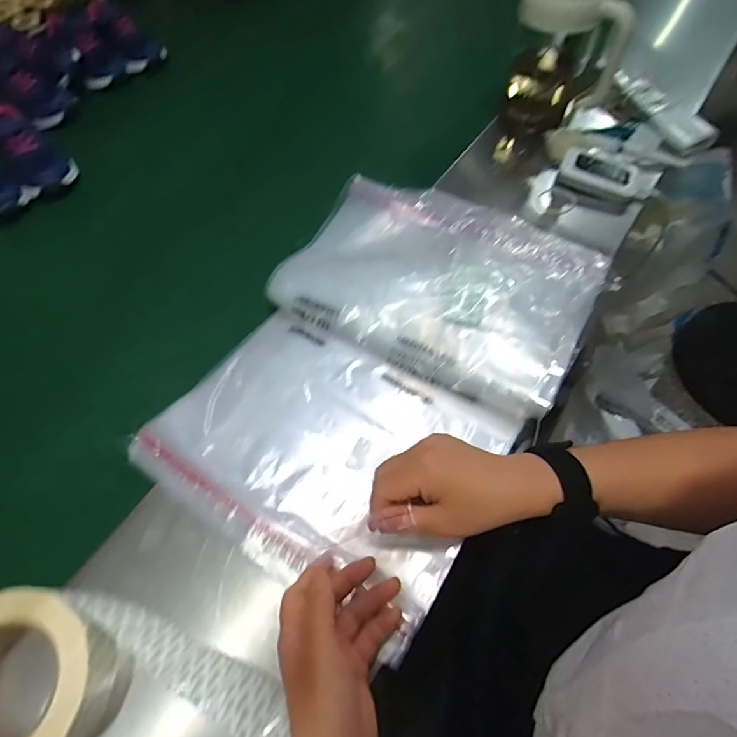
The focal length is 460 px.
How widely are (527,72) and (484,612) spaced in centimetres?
68.7

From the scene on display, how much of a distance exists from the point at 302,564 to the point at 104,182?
2.466 ft

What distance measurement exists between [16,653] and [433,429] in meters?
0.39

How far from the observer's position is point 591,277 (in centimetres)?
48.1

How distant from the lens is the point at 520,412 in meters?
0.42

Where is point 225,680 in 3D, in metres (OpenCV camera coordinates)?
(-0.101, 0.220, 0.324)

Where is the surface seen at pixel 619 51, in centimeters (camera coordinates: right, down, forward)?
(32.3, -40.7, 58.8)

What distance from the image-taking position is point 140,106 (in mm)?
763

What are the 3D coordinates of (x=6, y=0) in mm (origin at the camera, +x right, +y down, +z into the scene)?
(-677, -686, 856)

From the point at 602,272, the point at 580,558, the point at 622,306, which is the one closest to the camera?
the point at 580,558

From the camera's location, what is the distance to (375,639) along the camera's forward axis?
0.34 m

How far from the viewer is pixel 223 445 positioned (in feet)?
1.39

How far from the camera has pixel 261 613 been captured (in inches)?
13.98

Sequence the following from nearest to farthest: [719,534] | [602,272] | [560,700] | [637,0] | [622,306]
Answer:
[719,534] < [560,700] < [602,272] < [622,306] < [637,0]

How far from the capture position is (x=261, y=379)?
0.46 m

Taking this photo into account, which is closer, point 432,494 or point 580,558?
point 432,494

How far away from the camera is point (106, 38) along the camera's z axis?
74.4 centimetres

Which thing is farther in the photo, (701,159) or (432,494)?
(701,159)

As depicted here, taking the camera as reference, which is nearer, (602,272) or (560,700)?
(560,700)

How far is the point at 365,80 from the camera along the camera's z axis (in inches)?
39.79

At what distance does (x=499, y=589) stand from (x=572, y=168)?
505 mm

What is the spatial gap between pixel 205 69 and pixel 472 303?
63.9 centimetres

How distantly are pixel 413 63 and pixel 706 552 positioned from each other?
98.3cm
